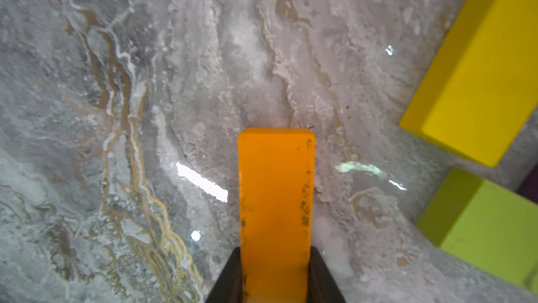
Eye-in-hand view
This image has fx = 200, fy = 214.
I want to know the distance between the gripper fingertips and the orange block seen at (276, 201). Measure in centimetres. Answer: 4
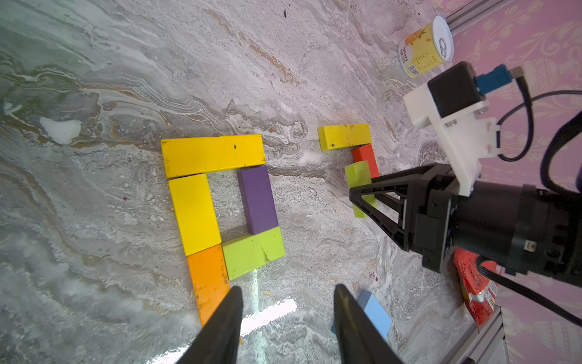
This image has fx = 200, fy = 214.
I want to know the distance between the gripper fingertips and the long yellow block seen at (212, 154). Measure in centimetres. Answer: 13
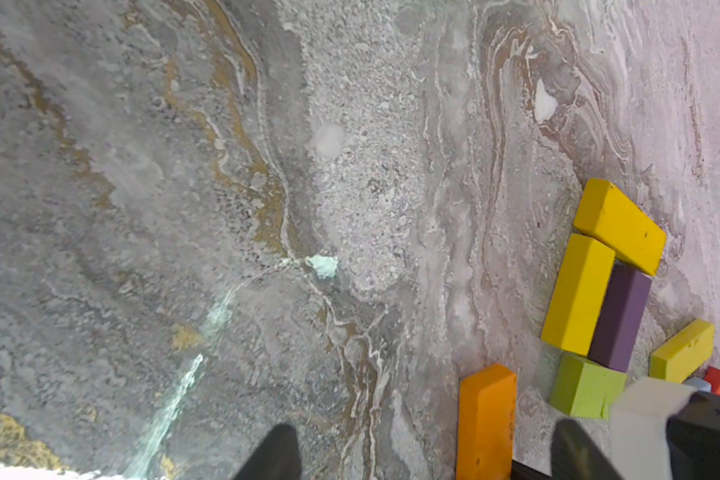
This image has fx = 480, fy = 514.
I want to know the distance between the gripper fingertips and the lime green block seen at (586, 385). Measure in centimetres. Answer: 22
